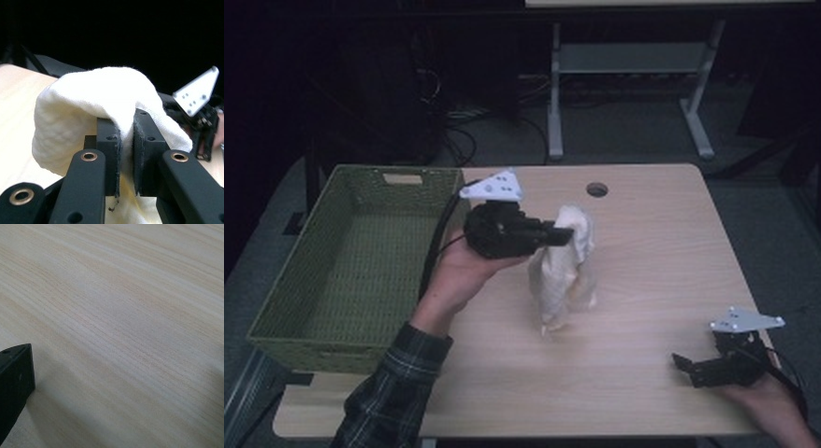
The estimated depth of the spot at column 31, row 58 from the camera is 1366 millimeters.
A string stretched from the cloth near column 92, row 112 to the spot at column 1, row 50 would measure 1643 millimeters.
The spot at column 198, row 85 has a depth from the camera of 320 millimeters.
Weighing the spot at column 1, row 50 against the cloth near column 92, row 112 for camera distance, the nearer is the cloth near column 92, row 112.
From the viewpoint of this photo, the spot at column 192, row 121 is 372 millimeters away.
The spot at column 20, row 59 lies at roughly 1486 millimeters from the camera.
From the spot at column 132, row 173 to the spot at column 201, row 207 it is 48 millimeters.
